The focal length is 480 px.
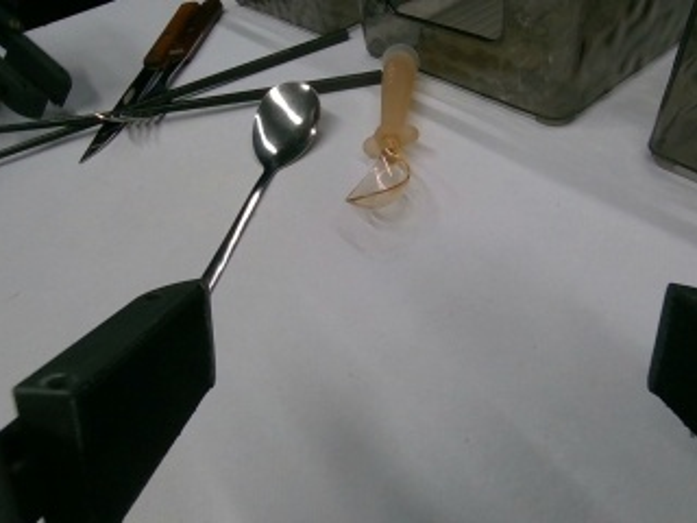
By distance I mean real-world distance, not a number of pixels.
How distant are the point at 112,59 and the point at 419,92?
0.885ft

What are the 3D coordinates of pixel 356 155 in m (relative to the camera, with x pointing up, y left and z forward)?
(0.051, -0.004, 0.231)

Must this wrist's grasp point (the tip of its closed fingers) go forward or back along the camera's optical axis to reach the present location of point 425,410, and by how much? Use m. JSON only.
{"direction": "forward", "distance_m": 0.027}

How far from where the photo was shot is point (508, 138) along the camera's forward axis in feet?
0.706

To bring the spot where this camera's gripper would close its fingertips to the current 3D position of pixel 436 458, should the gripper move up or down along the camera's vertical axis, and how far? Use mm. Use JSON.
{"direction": "down", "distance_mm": 48}

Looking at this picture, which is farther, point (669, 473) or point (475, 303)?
point (475, 303)

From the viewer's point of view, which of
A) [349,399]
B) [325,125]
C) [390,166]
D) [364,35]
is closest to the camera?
[349,399]

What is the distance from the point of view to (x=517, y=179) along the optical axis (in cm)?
19.6

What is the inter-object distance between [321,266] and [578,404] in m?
0.102

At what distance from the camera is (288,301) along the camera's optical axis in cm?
17.8

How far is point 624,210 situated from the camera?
0.172 metres

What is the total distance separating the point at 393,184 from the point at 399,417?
0.108 meters

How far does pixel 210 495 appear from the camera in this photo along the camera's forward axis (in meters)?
0.137

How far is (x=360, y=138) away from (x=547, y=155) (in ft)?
0.300

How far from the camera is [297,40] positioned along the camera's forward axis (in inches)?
13.47

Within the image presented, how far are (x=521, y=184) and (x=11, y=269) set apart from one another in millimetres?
234

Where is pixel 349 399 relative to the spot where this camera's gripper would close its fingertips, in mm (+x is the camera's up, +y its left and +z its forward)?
(-36, 17, 35)

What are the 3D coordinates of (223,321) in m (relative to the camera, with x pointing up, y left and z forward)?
(-0.022, 0.046, 0.179)

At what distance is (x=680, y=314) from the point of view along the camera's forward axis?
77 millimetres

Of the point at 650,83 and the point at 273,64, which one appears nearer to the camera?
the point at 650,83

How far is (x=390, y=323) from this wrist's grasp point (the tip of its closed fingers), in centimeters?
5.3

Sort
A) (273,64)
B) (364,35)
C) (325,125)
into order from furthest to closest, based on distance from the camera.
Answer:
(273,64)
(364,35)
(325,125)

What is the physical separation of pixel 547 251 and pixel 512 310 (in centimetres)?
2.9

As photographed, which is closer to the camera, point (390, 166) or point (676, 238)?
point (676, 238)

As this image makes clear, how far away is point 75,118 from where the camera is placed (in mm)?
315

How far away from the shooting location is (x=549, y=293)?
0.155 m

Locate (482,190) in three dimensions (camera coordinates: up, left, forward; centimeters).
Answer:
(3.0, -5.7, 19.6)
